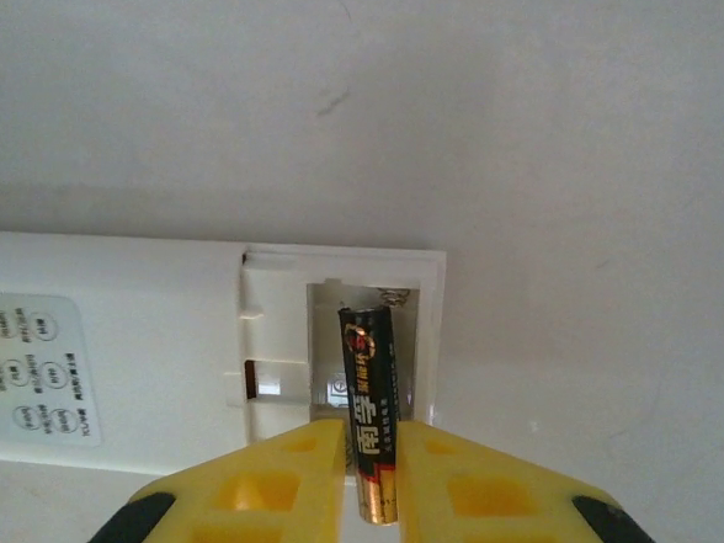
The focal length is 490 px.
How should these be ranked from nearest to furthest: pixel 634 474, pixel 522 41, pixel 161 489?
pixel 161 489, pixel 522 41, pixel 634 474

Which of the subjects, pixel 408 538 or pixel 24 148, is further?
pixel 24 148

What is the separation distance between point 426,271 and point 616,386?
52 mm

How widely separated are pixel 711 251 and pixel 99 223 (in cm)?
12.8

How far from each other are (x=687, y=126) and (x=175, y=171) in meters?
0.100

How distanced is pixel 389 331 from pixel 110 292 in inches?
2.13

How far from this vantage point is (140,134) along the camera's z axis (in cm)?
9.9

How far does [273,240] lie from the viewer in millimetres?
103

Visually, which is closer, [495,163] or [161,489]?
[161,489]

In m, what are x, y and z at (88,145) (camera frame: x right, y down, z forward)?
(-0.057, -0.026, 0.101)

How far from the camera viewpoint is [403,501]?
81 millimetres

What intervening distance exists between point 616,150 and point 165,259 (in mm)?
88

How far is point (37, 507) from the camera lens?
0.135 meters

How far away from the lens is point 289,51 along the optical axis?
9.1 cm

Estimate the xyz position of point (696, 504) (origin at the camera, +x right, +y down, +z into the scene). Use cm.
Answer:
(8.0, 5.5, 11.4)

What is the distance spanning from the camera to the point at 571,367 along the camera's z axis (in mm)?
106

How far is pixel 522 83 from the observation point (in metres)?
0.089

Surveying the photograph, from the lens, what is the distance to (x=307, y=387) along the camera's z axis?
97mm

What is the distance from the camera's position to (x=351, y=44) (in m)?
0.090

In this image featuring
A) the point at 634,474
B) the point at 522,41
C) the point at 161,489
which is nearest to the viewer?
the point at 161,489

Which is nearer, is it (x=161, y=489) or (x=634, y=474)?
(x=161, y=489)

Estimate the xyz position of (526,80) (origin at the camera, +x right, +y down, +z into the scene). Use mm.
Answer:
(30, -35, 88)

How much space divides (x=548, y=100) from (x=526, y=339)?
4.9 cm
